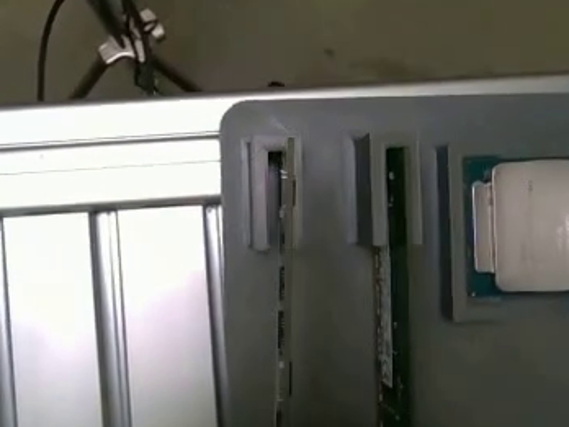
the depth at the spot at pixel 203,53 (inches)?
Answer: 43.0in
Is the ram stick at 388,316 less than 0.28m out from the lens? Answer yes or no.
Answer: yes
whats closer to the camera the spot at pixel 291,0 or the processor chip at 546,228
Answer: the processor chip at 546,228
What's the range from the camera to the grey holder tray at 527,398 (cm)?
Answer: 22.5cm
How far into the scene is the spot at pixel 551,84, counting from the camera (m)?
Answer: 0.231m
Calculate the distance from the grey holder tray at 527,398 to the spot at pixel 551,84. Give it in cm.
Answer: 10.9cm
